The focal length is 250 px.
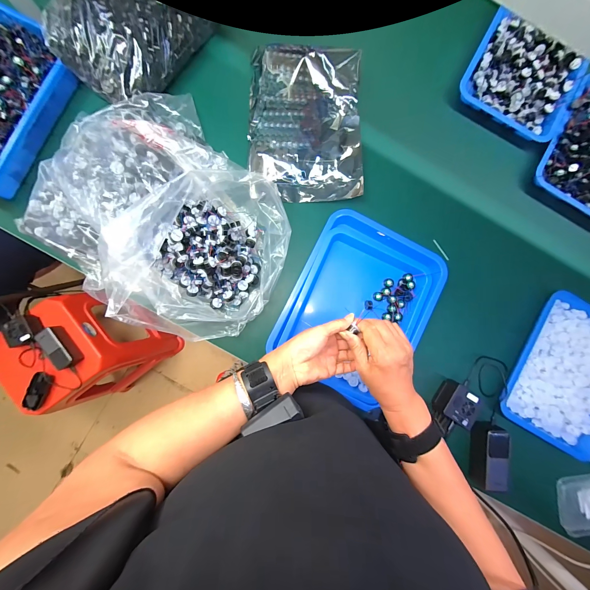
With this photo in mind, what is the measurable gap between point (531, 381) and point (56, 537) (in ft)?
2.671

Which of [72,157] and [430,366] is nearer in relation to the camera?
[72,157]

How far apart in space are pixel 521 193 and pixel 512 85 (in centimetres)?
25.1

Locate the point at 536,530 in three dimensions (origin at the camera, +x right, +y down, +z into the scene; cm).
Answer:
(69.6, 68.0, 71.6)

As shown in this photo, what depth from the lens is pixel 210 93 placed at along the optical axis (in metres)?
0.655

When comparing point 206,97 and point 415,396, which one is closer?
point 415,396

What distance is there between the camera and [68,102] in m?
0.564

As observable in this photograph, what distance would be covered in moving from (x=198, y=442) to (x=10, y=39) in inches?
33.37

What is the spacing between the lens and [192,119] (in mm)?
573

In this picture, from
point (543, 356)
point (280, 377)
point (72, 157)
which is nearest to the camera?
point (280, 377)

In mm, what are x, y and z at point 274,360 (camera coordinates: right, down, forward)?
(-27, 86, 324)

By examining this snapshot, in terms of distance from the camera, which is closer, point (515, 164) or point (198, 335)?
point (198, 335)

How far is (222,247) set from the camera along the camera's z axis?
493 millimetres

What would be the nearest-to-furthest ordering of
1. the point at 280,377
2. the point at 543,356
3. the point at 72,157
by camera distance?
the point at 280,377 < the point at 72,157 < the point at 543,356

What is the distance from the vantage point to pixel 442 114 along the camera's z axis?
0.635 meters

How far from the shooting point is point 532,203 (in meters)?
0.623

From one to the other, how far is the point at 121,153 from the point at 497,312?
903 mm

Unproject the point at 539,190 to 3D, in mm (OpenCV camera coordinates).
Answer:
(591, -253, 599)

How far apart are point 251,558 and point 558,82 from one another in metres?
1.013

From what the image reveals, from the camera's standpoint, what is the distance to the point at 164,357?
47.50 inches

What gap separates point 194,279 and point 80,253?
0.816ft

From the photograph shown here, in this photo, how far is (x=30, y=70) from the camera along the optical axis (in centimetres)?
51.3

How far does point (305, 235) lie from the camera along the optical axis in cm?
62.7
